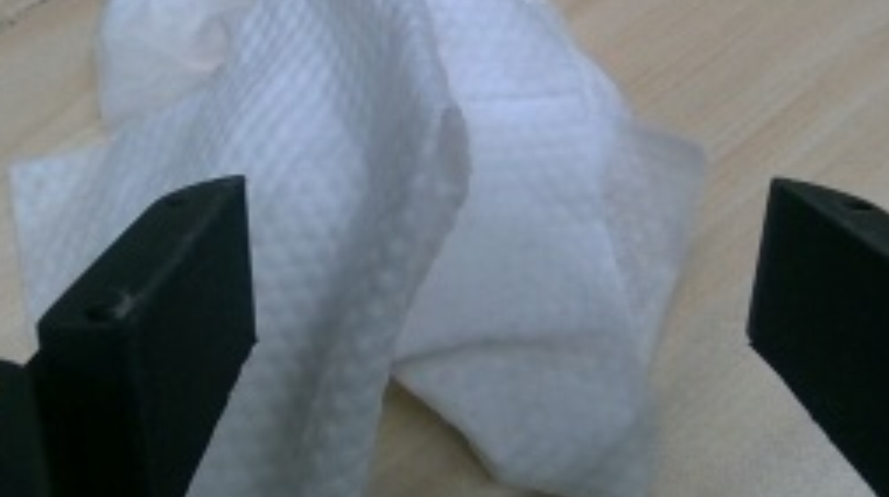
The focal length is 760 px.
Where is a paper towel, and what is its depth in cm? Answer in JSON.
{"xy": [397, 85], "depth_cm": 9.5}
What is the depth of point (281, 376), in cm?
9.7
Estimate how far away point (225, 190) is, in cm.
8.8
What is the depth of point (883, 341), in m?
0.08
